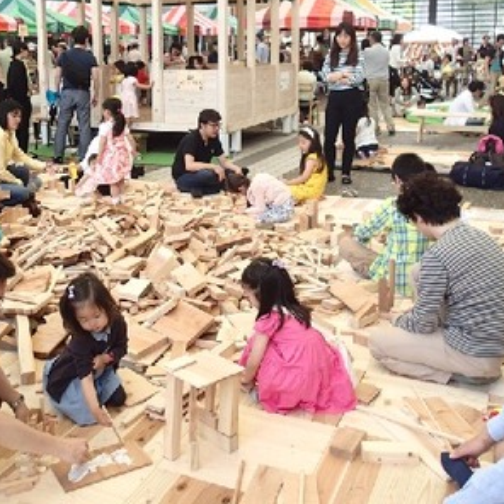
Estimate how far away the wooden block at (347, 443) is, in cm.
375.2
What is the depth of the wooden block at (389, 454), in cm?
369.5
